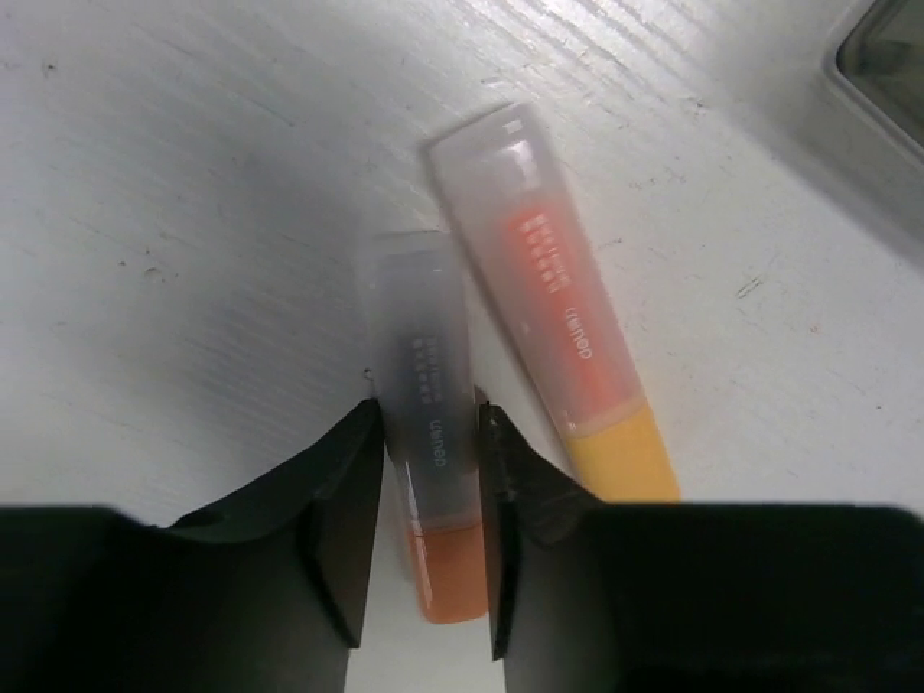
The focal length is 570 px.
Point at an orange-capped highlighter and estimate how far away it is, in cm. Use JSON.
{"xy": [506, 195], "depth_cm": 12.3}
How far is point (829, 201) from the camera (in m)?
0.133
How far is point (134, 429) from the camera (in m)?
0.146
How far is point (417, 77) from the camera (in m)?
0.112
